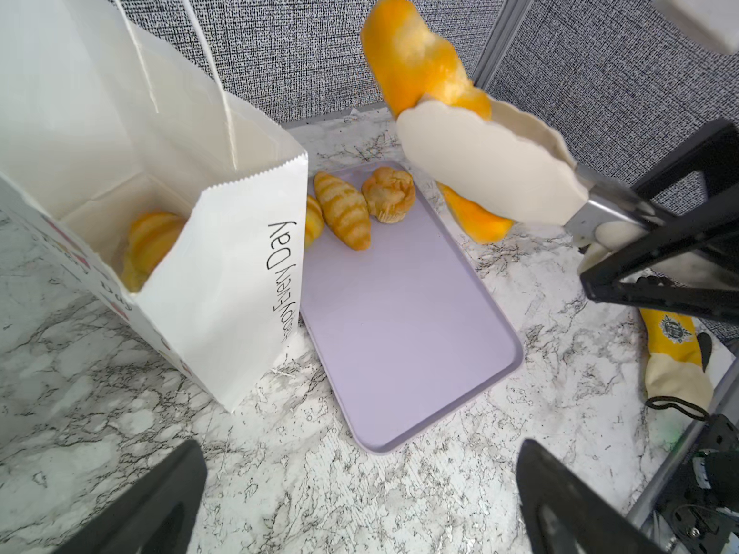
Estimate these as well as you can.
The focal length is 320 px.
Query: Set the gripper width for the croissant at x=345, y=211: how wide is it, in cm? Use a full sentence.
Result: The croissant at x=345, y=211 is roughly 6.5cm across.
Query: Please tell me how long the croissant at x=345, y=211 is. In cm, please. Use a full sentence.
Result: The span of the croissant at x=345, y=211 along its longest direction is 11.4cm.
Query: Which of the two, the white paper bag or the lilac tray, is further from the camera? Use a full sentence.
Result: Of the white paper bag and the lilac tray, the one farther from the camera is the lilac tray.
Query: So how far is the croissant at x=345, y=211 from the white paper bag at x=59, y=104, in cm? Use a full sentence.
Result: The croissant at x=345, y=211 and the white paper bag at x=59, y=104 are 30.0cm apart.
